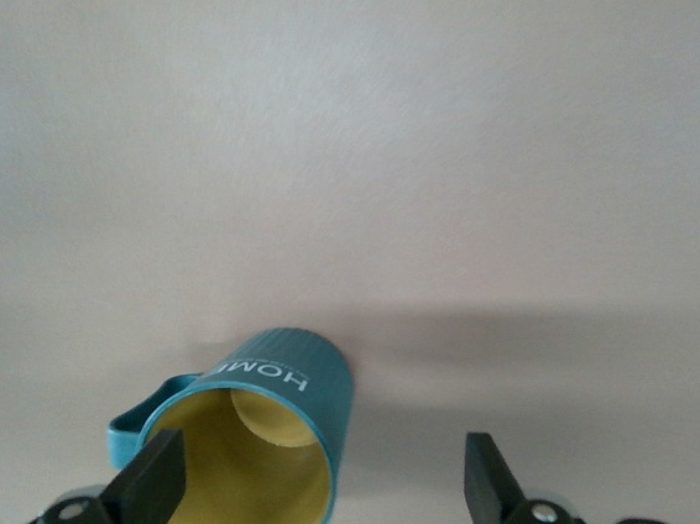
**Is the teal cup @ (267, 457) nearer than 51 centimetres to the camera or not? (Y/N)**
Y

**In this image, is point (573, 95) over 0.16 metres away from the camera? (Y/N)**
Y

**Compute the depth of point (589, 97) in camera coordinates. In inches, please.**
around 9.9 inches

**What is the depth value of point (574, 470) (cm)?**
around 27.4 centimetres

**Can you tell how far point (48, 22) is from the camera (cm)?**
around 28.2 centimetres

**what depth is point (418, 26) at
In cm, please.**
around 25.8 centimetres

